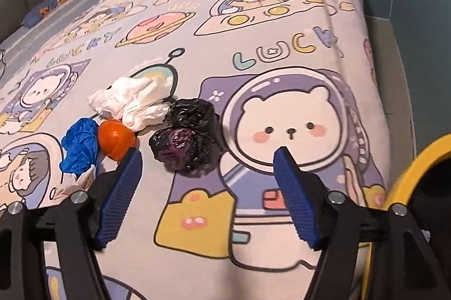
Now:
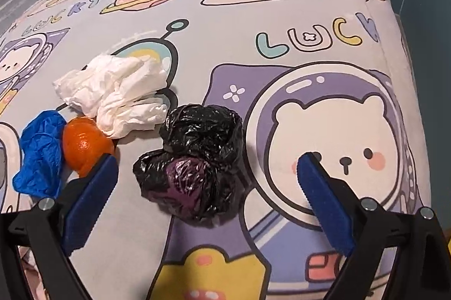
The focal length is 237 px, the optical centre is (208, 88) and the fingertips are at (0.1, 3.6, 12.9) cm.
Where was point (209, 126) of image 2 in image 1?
[192, 108]
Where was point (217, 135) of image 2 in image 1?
[198, 114]
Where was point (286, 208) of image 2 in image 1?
[248, 162]
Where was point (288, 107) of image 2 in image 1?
[252, 100]
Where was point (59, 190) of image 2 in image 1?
[96, 170]
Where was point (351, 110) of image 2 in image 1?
[299, 98]
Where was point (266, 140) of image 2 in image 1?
[236, 122]
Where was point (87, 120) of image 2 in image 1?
[116, 120]
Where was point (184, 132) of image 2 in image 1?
[178, 113]
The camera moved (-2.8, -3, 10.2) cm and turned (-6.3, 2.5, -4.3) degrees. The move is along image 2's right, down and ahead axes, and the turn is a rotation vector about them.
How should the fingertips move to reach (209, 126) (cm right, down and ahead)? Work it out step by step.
Same point in image 1: (192, 108)
Lens distortion: small
With the camera's turn undone = (192, 108) rotated by (6.3, -2.5, 4.3) degrees = (181, 80)
Disparity in y = 80 - 126 = -46 px
Pixels from centre = 80 - 88 = -8 px
Depth = (focal length · move down - pixels from centre · move ahead) / disparity = (237 · (-3) - (-8) · 10.2) / (-46) = (-711 - (-81.6)) / (-46) = -629.4 / (-46) = 13.7 cm
Right of the camera = (x - centre x) · depth / focal length = (209 - 208) · 13.7 / 237 = 0.1 cm
Down from the camera = (y - centre y) · depth / focal length = (126 - 88) · 13.7 / 237 = 2.2 cm
Offset = (right, down, depth) - fingertips = (0.1, 2.2, 13.7) - (0.1, 3.6, 12.9) = (0.0, -1.4, 0.8) cm
Between the fingers? maybe
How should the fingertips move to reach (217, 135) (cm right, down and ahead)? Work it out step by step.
Same point in image 1: (198, 114)
Lens distortion: small
With the camera's turn undone = (198, 114) rotated by (6.3, -2.5, 4.3) degrees = (187, 87)
Disparity in y = 87 - 135 = -48 px
Pixels from centre = 87 - 88 = -1 px
Depth = (focal length · move down - pixels from centre · move ahead) / disparity = (237 · (-3) - (-1) · 10.2) / (-48) = (-711 - (-10.2)) / (-48) = -700.8 / (-48) = 14.6 cm
Right of the camera = (x - centre x) · depth / focal length = (217 - 208) · 14.6 / 237 = 0.6 cm
Down from the camera = (y - centre y) · depth / focal length = (135 - 88) · 14.6 / 237 = 2.9 cm
Offset = (right, down, depth) - fingertips = (0.6, 2.9, 14.6) - (0.1, 3.6, 12.9) = (0.5, -0.7, 1.7) cm
Between the fingers? no
